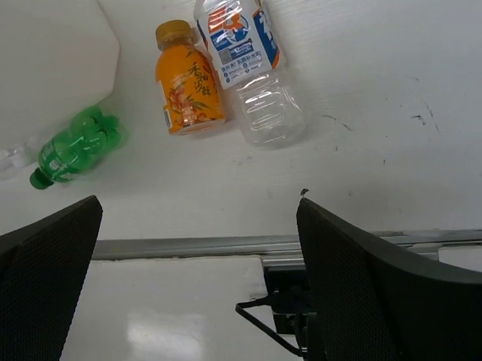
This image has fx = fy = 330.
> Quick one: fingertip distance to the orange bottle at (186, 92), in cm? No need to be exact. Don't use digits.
Twenty centimetres
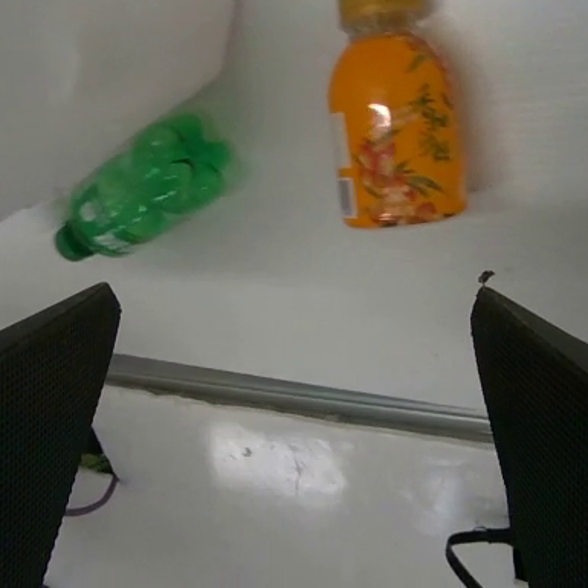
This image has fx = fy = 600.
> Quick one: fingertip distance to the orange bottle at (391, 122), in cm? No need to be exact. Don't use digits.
Fourteen centimetres
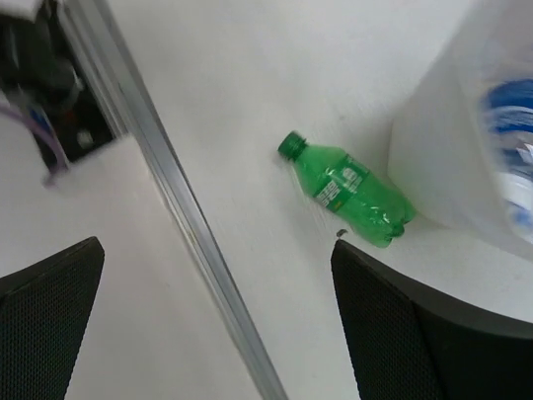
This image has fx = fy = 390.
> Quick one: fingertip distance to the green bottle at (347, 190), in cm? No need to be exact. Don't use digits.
Twenty-eight centimetres
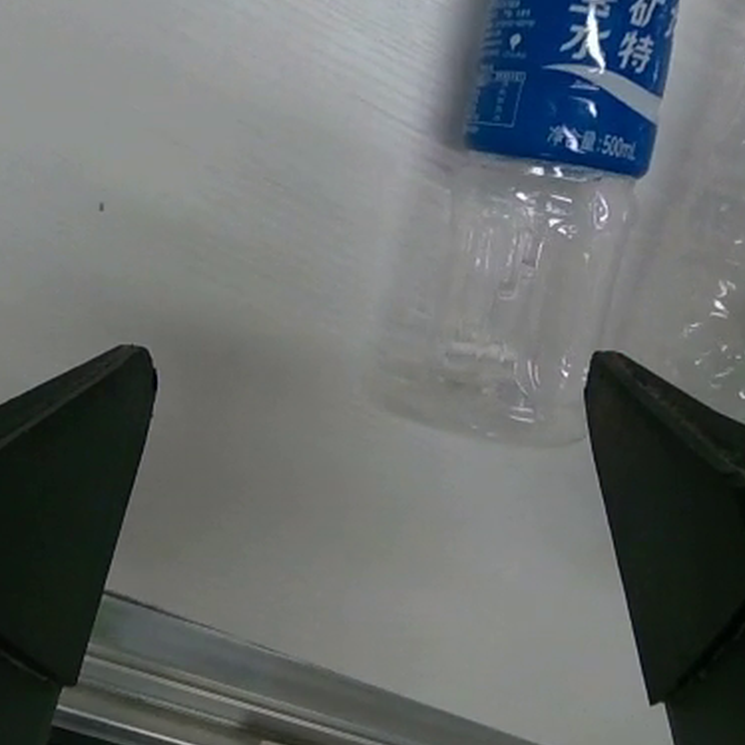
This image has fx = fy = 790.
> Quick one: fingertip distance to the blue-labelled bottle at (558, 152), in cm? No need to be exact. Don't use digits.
Twelve centimetres
